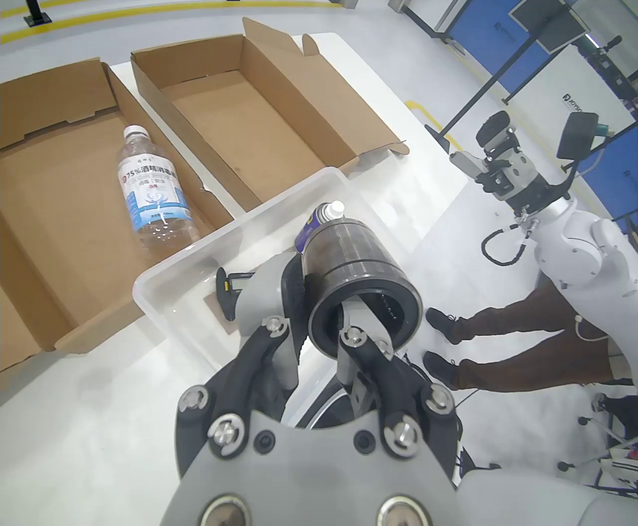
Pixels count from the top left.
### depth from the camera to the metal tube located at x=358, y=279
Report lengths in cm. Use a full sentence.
In camera coordinates, the metal tube located at x=358, y=279 has a depth of 10 cm.

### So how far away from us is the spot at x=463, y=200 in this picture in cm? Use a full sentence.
The spot at x=463, y=200 sits 200 cm from the camera.

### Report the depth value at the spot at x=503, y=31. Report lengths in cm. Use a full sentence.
The distance from the camera to the spot at x=503, y=31 is 297 cm.

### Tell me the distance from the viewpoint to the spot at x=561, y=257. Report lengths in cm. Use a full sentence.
In this image, the depth of the spot at x=561, y=257 is roughly 33 cm.

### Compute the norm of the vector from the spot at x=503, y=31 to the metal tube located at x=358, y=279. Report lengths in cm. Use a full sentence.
The distance of the spot at x=503, y=31 from the metal tube located at x=358, y=279 is about 521 cm.

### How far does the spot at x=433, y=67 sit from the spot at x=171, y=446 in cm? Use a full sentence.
The distance separating the spot at x=171, y=446 and the spot at x=433, y=67 is roughly 420 cm.

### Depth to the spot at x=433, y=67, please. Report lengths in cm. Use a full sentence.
The camera sees the spot at x=433, y=67 at a depth of 288 cm.

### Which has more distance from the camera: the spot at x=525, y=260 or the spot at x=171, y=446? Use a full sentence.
As for the spot at x=171, y=446 and the spot at x=525, y=260, the farther away is the spot at x=525, y=260.

